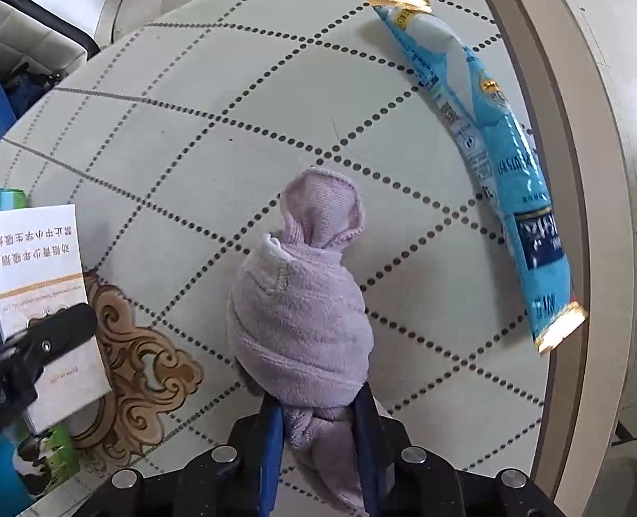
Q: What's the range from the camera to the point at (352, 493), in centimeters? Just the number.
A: 8.7
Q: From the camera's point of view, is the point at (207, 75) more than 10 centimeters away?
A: Yes.
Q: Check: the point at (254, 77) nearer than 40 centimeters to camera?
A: Yes.
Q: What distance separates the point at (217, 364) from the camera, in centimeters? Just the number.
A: 16.3
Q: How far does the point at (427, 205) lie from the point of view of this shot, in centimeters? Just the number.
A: 13.8
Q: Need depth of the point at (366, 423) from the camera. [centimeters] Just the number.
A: 8.3
